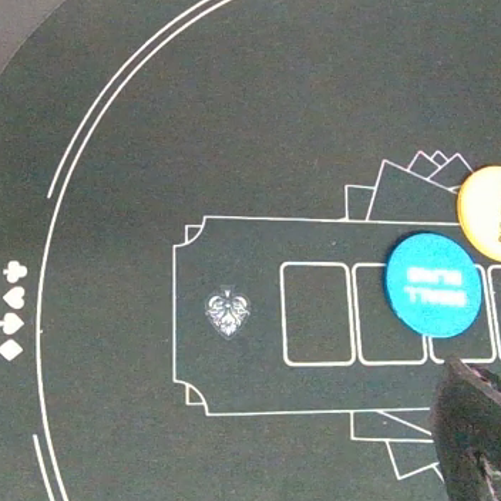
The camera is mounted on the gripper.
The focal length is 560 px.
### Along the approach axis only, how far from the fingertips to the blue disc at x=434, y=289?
146 millimeters

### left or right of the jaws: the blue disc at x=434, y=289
right

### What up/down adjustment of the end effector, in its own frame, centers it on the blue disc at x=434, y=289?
down: 81 millimeters

